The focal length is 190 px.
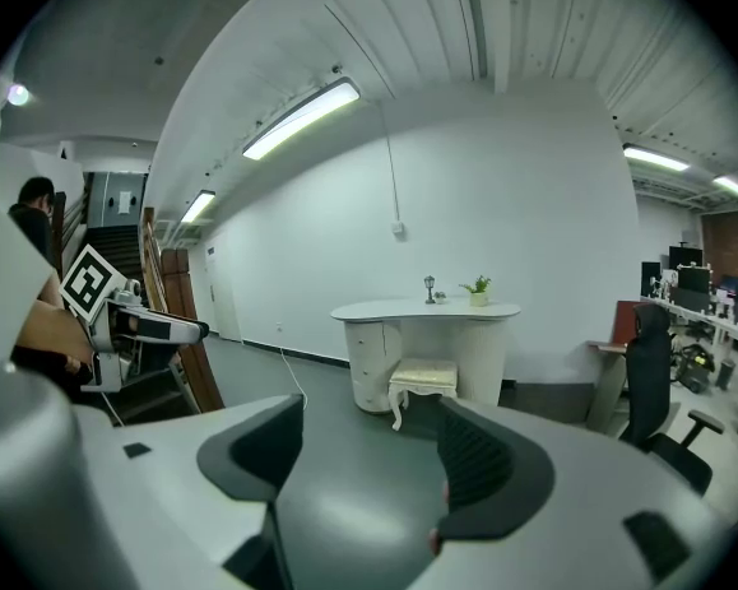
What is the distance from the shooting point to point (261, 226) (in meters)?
2.447

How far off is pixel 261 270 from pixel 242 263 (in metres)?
0.587

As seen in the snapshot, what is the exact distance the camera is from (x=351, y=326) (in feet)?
4.113

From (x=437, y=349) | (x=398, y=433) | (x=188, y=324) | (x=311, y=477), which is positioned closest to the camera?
(x=188, y=324)

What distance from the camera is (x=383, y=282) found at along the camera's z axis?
69.44 inches

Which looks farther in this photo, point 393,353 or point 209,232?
point 209,232

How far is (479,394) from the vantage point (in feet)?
3.342

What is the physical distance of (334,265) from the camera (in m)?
1.977

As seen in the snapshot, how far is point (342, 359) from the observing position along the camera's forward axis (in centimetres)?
211.7

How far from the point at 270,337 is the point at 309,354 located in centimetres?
82.1

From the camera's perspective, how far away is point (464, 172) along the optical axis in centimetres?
131.5

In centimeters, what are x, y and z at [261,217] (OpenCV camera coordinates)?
(-150.3, -111.7, 242.1)

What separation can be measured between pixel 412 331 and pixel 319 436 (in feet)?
3.625

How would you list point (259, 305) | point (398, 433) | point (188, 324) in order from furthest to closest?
point (259, 305) > point (398, 433) > point (188, 324)

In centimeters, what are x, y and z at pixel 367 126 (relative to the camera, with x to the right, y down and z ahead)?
(-0.3, -167.8, 158.6)

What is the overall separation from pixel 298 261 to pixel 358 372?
4.972ft

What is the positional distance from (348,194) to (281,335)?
6.801 feet

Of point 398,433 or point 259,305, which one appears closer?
point 398,433

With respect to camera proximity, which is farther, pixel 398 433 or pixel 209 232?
pixel 209 232

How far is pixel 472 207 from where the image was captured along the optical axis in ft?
4.394

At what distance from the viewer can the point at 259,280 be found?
2631mm

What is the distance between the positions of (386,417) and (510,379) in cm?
109.5

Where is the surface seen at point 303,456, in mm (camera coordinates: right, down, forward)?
(-406, 1018, 946)
